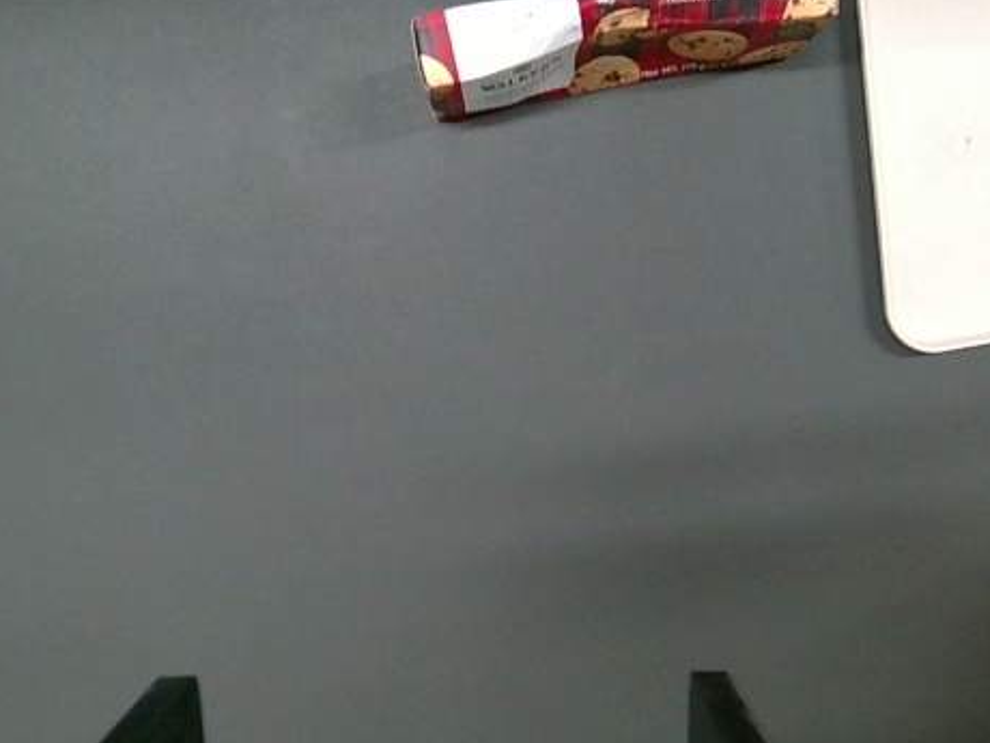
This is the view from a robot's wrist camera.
[request] you're the gripper. is the red cookie box at 741,11 less than 20 centimeters from your fingertips? (yes/no)
[reply] No.
